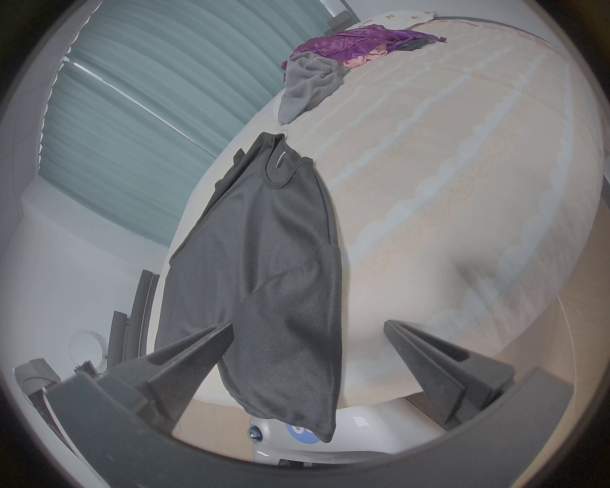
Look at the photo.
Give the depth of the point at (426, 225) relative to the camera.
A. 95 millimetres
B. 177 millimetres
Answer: A
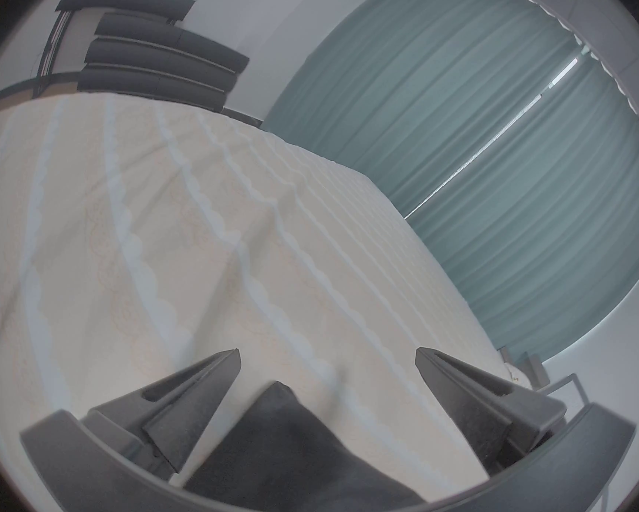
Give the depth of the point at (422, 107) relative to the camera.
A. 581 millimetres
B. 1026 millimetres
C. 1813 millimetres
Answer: B
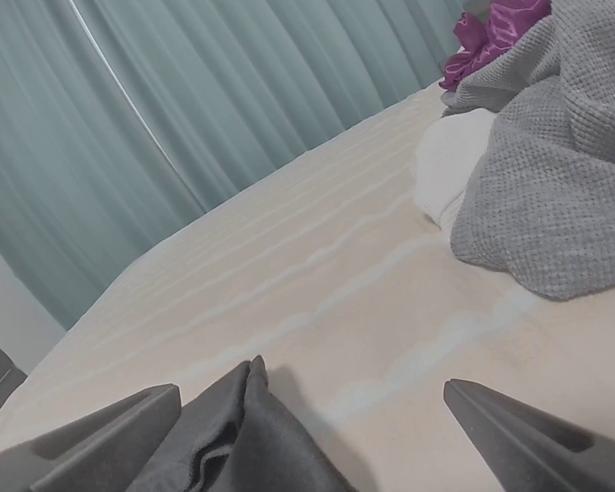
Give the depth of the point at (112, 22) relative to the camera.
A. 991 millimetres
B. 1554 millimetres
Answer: A
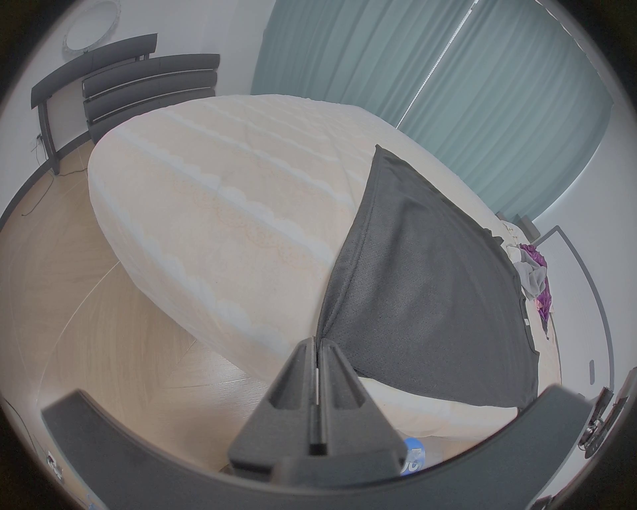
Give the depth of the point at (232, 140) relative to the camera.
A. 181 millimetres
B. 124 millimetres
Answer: A
